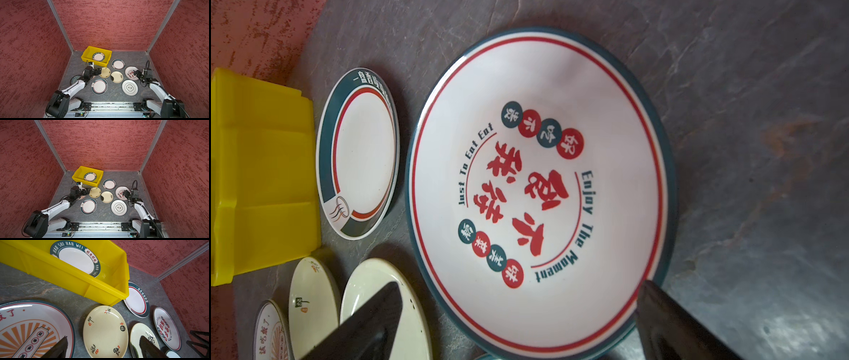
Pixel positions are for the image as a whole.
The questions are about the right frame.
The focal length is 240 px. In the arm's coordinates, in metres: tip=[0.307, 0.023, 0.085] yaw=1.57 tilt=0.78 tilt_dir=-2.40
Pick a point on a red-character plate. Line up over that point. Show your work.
Red-character plate: pixel (540, 189)
Spot straight below the gripper: (574, 253)
Error right in the picture ≈ -0.023 m
Error up in the picture ≈ 0.036 m
Picture right, in the arm's axes = (cos(yaw), sin(yaw)) = (cos(1.57), sin(1.57)) = (0.001, 1.000)
Picture up, in the arm's axes = (-sin(yaw), cos(yaw)) = (-1.000, 0.001)
Move = error right · picture right + error up · picture up = -0.023 · (0.001, 1.000) + 0.036 · (-1.000, 0.001) = (-0.036, -0.023) m
Goal = tip + move = (0.307, 0.023) + (-0.036, -0.023) = (0.271, 0.000) m
Length of the move = √((-0.036)² + (-0.023)²) = 0.043 m
Lined up already (within 0.02 m)? 0.043 ≥ 0.02, so no
